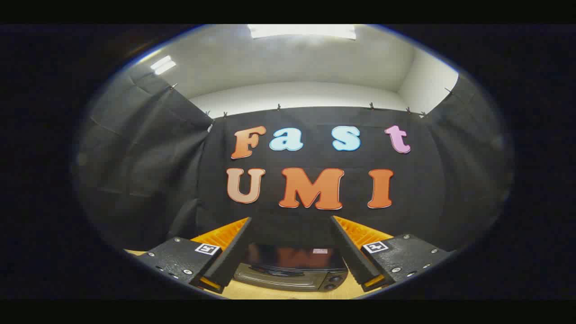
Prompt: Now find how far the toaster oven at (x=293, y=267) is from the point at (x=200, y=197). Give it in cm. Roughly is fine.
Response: 91 cm

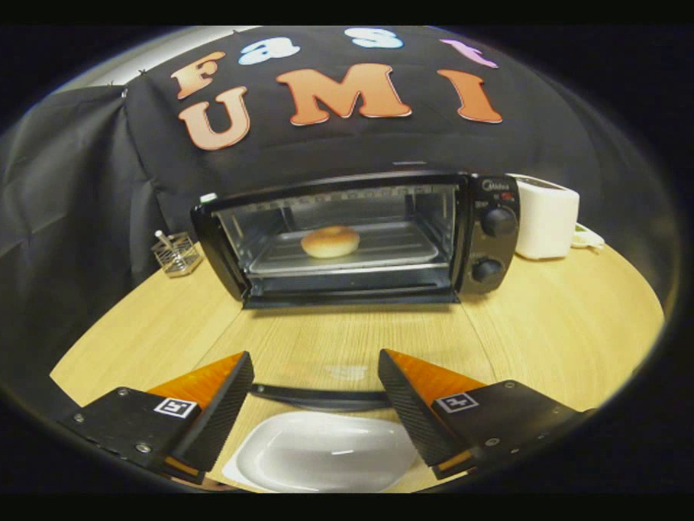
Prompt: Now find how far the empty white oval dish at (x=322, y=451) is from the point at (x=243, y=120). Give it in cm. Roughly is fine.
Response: 91 cm

